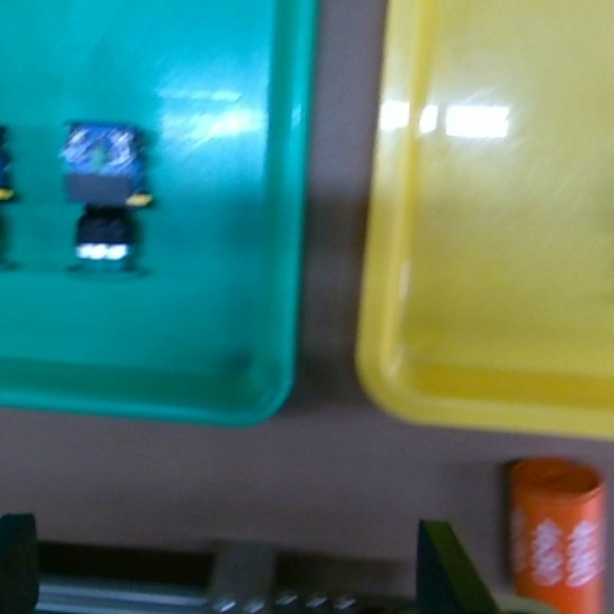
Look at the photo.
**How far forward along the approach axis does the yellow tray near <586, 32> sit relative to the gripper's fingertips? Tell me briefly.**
I'd say 16.8 centimeters.

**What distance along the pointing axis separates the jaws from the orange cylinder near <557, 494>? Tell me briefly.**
Roughly 16.2 centimeters.

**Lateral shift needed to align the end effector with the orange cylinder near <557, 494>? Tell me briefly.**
For the orange cylinder near <557, 494>: 15.7 centimeters to the right.

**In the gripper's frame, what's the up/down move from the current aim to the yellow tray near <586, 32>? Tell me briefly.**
Roughly 17.1 centimeters up.

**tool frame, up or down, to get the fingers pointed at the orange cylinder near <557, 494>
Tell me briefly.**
Go down.

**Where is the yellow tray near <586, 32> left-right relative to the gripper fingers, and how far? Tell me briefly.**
I'd say 16.3 centimeters to the right.

